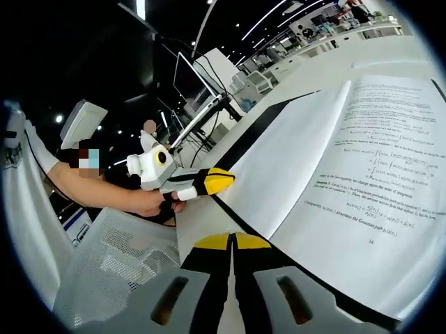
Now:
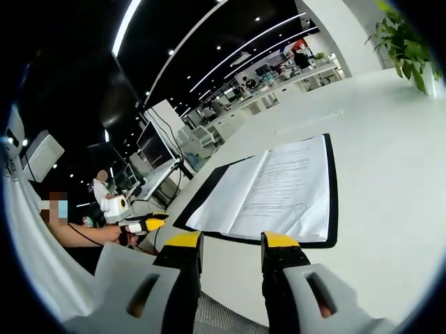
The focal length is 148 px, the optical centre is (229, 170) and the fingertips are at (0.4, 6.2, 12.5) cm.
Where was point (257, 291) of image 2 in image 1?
out of view
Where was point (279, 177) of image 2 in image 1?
[389, 122]
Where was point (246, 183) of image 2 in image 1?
[322, 124]
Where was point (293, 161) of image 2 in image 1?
[404, 102]
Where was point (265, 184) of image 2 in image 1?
[363, 129]
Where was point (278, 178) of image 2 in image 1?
[389, 123]
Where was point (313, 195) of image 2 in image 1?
out of view
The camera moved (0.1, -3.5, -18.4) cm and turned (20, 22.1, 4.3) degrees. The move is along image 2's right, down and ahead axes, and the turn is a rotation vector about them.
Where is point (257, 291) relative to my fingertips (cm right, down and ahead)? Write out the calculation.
Same point in image 1: out of view, so can't triangulate
Depth by eye ≈ 15.1 cm
Right of the camera ≈ 3.9 cm
Down from the camera ≈ 16.9 cm
Offset = (right, down, depth) − fingertips = (3.9, 16.9, 15.1) − (0.4, 6.2, 12.5) = (3.5, 10.7, 2.6) cm
Would the fingertips close on that exact spot? no
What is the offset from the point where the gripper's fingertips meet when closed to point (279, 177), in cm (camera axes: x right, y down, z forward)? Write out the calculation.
Same point in image 1: (389, 122)
Lens distortion: too large to triangulate
Depth by eye ≈ 31.6 cm
Right of the camera ≈ 11.3 cm
Down from the camera ≈ 1.5 cm
Offset = (right, down, depth) − fingertips = (11.3, 1.5, 31.6) − (0.4, 6.2, 12.5) = (10.9, -4.7, 19.1) cm
Would the fingertips close on that exact spot? no
